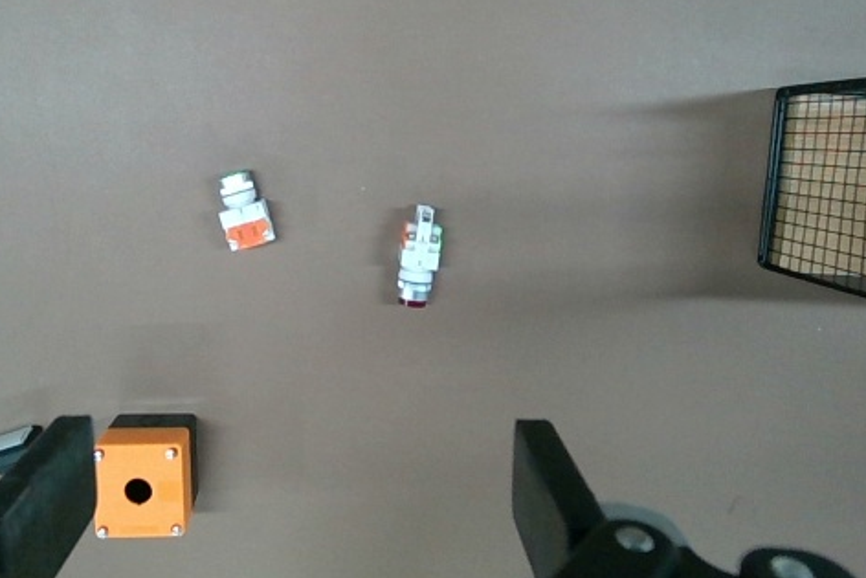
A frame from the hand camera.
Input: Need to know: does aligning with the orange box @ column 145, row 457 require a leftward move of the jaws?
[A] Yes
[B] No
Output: [A]
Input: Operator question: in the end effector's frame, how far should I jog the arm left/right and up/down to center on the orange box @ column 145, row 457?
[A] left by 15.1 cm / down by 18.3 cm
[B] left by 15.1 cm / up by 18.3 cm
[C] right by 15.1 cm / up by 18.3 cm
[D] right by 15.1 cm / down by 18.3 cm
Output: [A]
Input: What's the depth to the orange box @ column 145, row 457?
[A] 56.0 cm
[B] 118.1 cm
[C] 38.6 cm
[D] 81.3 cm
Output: [A]
